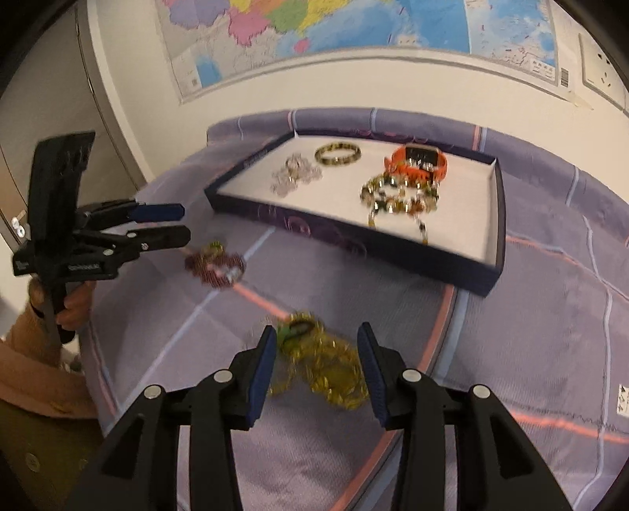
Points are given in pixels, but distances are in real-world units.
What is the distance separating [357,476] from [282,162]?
1.181 feet

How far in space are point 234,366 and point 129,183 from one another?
149.7cm

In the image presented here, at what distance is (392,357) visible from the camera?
0.286 ft

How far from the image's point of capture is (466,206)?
7.90 inches

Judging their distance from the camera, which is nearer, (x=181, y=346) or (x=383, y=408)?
(x=383, y=408)

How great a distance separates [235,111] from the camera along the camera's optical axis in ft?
1.587

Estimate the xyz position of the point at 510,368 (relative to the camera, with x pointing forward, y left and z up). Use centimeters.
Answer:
(10.6, -12.4, -6.2)

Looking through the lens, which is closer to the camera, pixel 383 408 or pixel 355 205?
pixel 383 408

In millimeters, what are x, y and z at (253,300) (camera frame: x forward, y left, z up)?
(181, 48, -23)

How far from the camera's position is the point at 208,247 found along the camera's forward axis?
229mm

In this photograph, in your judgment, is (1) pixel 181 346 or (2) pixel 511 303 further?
(1) pixel 181 346

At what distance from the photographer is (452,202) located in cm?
20.7

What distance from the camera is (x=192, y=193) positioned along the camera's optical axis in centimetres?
32.9

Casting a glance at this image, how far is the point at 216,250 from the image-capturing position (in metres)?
0.222

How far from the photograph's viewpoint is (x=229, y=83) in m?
0.420

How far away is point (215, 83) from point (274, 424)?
0.696 m

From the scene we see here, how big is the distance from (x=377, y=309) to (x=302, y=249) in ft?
0.280

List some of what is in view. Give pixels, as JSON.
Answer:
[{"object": "gold chain", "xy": [325, 370]}, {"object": "tray", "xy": [496, 219]}]
